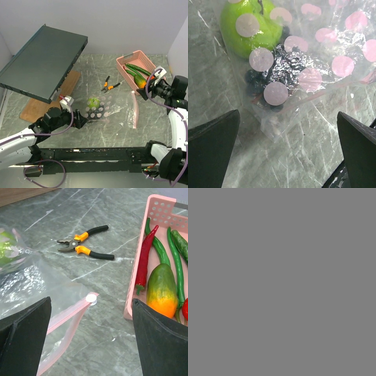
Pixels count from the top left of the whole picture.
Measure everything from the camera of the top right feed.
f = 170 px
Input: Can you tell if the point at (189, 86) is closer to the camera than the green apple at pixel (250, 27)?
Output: nope
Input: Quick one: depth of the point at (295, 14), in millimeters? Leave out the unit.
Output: 199
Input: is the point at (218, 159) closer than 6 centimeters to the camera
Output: nope
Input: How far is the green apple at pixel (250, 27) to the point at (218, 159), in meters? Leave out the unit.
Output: 0.135
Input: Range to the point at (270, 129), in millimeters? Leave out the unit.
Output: 246
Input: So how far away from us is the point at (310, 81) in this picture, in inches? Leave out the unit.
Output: 7.2
